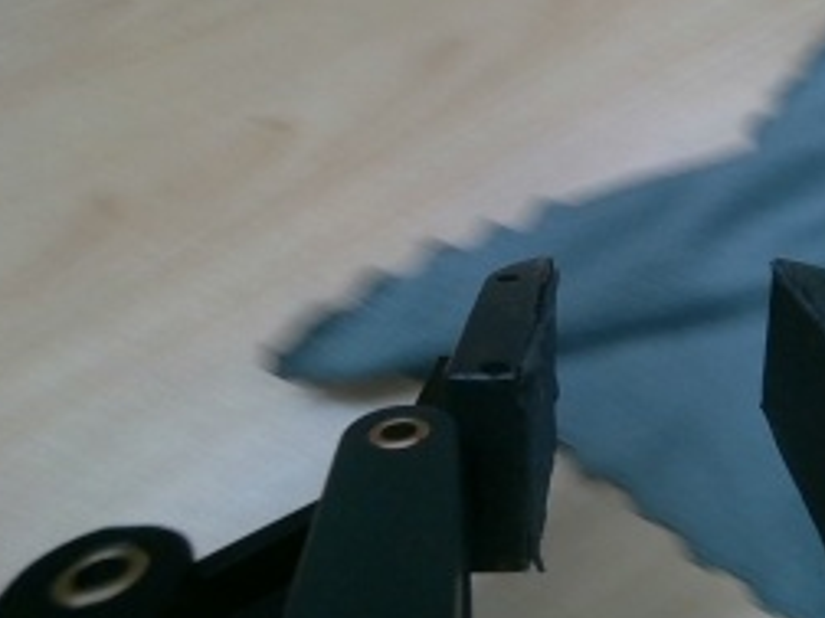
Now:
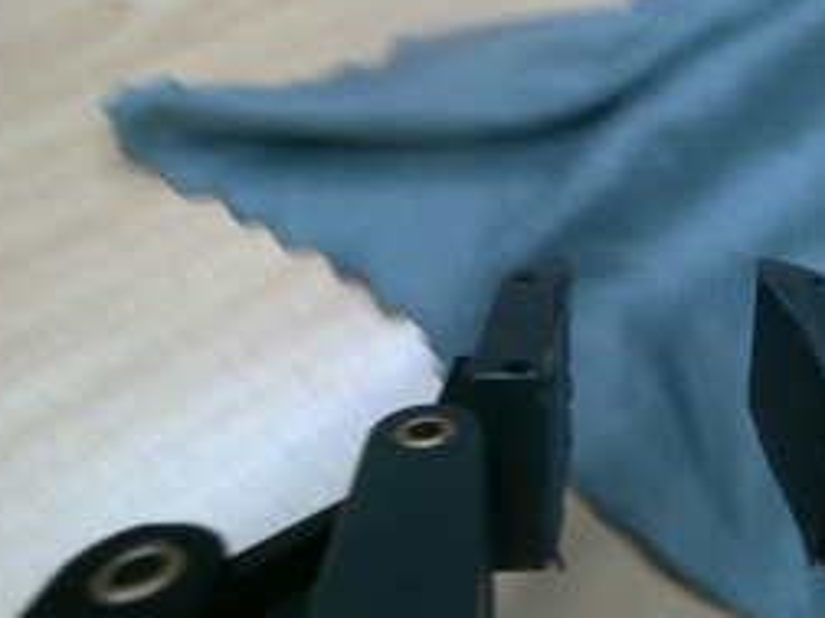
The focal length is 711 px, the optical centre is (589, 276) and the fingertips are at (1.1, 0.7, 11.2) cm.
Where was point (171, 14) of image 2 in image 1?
[336, 135]
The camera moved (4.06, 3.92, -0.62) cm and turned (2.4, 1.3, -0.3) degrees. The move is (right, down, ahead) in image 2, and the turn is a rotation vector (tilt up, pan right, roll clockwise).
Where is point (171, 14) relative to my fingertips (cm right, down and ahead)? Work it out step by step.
Same point in image 1: (336, 135)
Lens distortion: small
Without the rotation = (336, 135) rotated by (-2.4, -1.3, 0.3) degrees = (320, 163)
Shift in x = 320 − 171 = 149 px
Pixels from centre = 320 − 589 = -269 px
Depth = (focal length × move right − pixels from centre × move ahead) ÷ shift = (711 × 4.06 − (-269) × (-0.62)) ÷ 149 = (2886.66 − 166.78) ÷ 149 = 2719.88 ÷ 149 = 18.3 cm
Right of the camera ≈ -10.9 cm
Down from the camera ≈ -6.8 cm
Offset = (right, down, depth) − fingertips = (-10.9, -6.8, 18.3) − (1.1, 0.7, 11.2) = (-12.0, -7.5, 7.1) cm
Is that point where the fingertips would close? no
